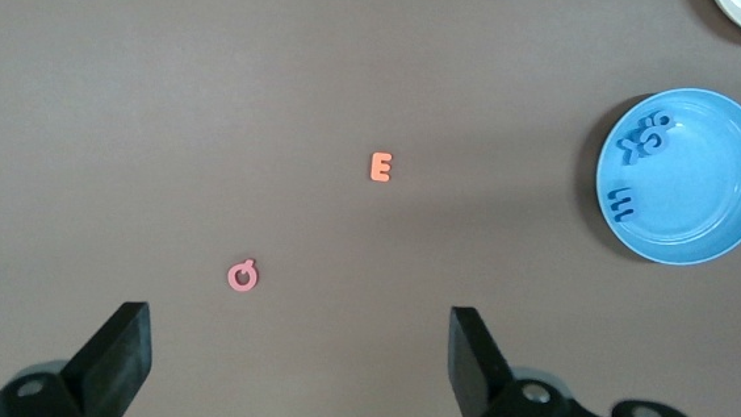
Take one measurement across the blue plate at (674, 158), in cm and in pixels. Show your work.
Physical span: about 19.5 cm
Edges: (672, 90), (672, 263)
Span in the image = 263 - 90 = 173 px
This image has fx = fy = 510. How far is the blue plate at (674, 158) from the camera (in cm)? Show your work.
Depth = focal length * physical span / span in the image = 510 * 19.5 / 173 = 57.5 cm
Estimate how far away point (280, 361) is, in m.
0.594
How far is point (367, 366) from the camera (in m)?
0.595
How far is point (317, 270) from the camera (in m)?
0.588
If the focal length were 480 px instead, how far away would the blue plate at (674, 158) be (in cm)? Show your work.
Depth = focal length * physical span / span in the image = 480 * 19.5 / 173 = 54.1 cm
